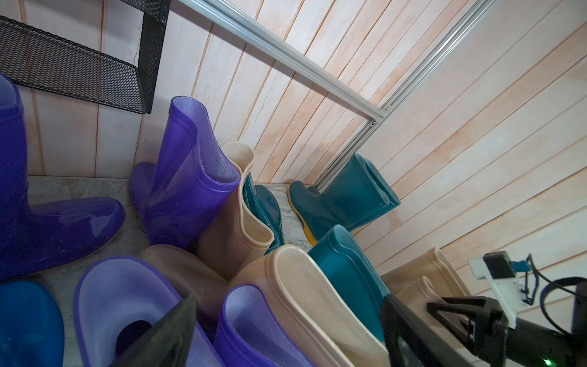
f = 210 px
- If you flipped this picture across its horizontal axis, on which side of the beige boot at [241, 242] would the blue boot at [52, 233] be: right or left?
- Left
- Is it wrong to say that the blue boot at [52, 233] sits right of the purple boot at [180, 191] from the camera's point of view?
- Yes
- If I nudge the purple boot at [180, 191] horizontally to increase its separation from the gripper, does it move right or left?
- Left
